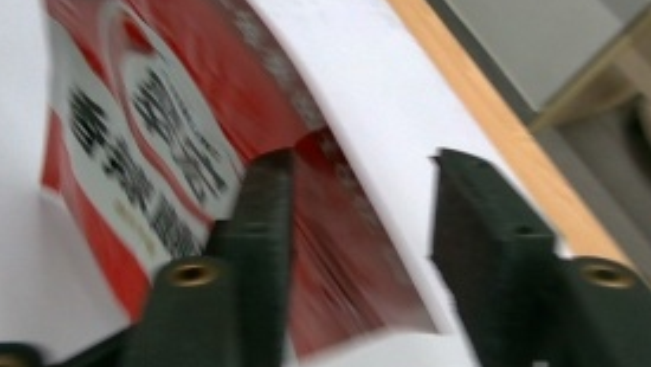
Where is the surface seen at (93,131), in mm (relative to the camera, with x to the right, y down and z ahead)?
(-89, -20, 196)

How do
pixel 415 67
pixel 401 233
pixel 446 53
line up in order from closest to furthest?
pixel 401 233
pixel 415 67
pixel 446 53

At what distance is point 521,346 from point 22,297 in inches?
9.80

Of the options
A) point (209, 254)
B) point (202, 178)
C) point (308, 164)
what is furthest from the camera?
point (202, 178)

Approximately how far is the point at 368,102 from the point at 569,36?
119.0cm

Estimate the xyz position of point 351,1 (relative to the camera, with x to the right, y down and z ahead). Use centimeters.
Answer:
(2.6, -18.1, 50.2)

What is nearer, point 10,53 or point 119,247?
point 119,247

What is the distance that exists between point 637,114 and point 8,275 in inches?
80.68

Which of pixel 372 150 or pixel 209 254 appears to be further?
pixel 372 150

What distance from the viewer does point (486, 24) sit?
1549 millimetres

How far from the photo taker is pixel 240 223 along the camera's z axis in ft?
0.251

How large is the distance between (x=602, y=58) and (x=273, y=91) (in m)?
1.450

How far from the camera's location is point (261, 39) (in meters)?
0.129

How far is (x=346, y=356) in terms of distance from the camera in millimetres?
298

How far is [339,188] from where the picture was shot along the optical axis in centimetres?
13.5

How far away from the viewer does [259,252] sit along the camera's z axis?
0.240 ft

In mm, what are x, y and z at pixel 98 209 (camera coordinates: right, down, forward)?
(-98, 11, 222)

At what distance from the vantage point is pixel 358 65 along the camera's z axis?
1.476ft

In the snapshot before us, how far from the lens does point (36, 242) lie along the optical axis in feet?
0.878

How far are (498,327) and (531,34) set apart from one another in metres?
1.555

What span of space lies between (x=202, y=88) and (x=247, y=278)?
0.088 meters

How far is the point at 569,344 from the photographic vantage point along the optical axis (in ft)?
0.218

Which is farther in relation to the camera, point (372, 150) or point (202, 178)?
point (372, 150)
